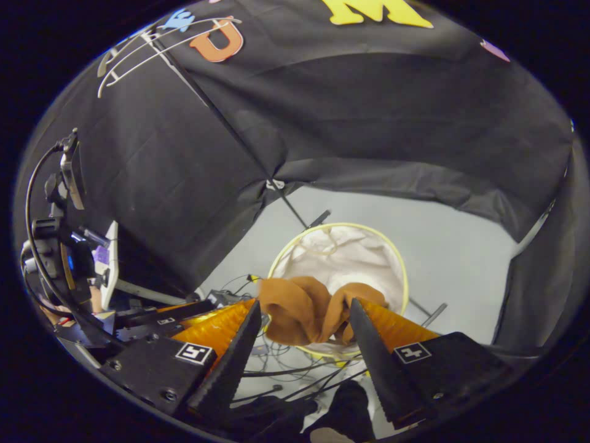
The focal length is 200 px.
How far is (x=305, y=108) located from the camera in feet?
2.31

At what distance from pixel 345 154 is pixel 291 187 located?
1.336 feet

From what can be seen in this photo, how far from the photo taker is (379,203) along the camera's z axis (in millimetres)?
818

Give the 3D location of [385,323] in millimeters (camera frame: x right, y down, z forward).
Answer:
(59, 76, 104)

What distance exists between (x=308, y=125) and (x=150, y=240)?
132.3cm

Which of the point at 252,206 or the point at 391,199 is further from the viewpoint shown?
the point at 252,206

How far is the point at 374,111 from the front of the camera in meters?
0.58

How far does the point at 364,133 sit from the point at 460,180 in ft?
1.55

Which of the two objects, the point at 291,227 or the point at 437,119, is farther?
the point at 291,227

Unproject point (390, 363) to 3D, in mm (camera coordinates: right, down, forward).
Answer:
(48, 82, 66)

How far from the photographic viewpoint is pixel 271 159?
1077 millimetres

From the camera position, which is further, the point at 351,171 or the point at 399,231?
the point at 351,171

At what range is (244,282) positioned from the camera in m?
0.98

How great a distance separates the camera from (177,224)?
1.16 metres

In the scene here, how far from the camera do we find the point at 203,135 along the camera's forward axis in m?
0.82

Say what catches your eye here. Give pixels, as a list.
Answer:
- brown garment (294, 311)

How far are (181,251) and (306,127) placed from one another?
1260mm

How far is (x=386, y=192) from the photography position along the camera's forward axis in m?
0.82
